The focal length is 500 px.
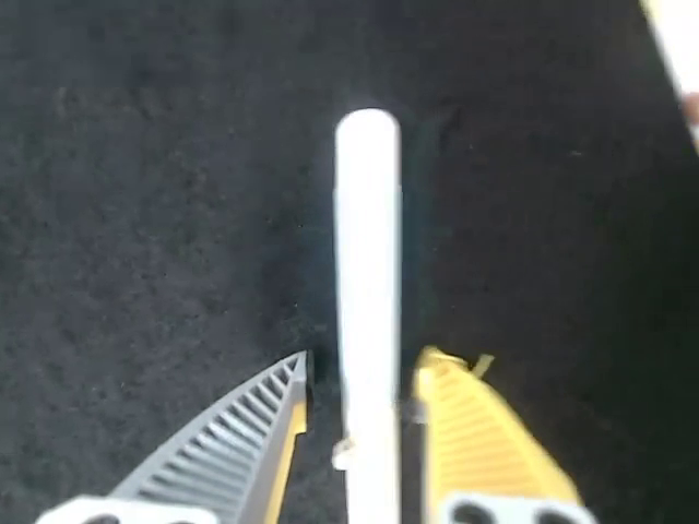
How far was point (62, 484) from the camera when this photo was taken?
148 millimetres

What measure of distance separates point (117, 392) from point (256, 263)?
2.23 inches

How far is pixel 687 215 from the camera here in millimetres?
119

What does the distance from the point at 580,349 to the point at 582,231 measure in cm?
3.2

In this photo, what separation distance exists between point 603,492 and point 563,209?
8.8 centimetres

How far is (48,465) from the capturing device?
0.486ft

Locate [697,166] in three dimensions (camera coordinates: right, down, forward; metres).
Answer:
(0.083, -0.021, 0.115)

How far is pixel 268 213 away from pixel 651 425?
0.393 feet

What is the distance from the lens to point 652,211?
0.390 ft

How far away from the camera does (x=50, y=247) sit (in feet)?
0.407

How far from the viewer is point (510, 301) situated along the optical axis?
5.02 inches

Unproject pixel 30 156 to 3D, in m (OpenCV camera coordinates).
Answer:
(-0.072, -0.024, 0.117)

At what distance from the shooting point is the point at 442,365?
119 mm

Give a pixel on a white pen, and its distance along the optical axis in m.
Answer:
(369, 217), 0.121 m

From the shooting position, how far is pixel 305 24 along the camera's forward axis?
0.351 feet
